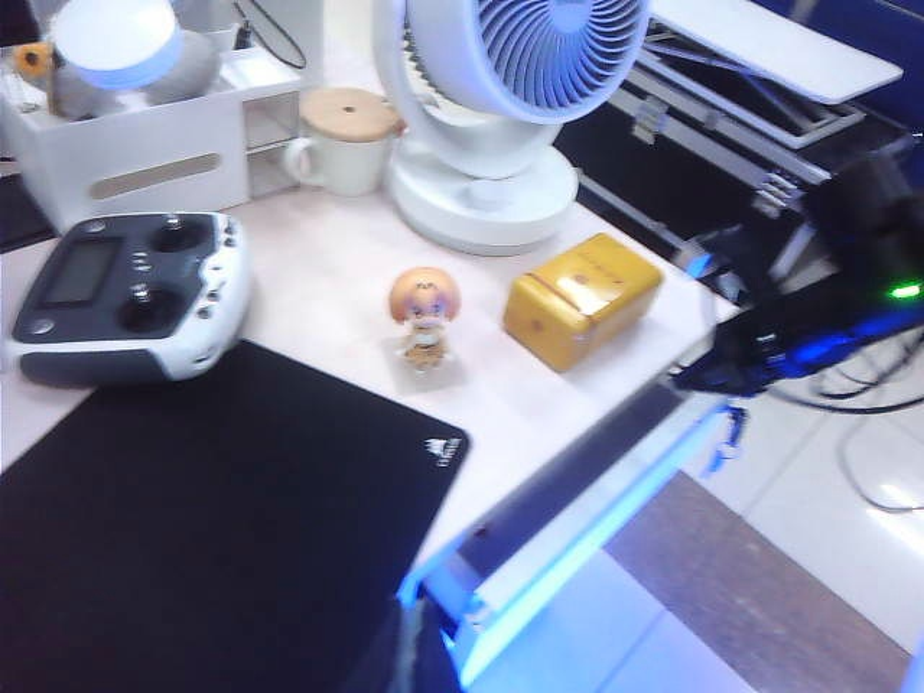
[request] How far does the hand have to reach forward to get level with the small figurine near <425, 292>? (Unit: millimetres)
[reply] The small figurine near <425, 292> is 385 millimetres ahead.
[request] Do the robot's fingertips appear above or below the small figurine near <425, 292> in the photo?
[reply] The robot's fingertips appear below the small figurine near <425, 292> in the photo.
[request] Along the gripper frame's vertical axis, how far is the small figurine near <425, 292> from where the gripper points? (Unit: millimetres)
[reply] Move the gripper 122 millimetres down.
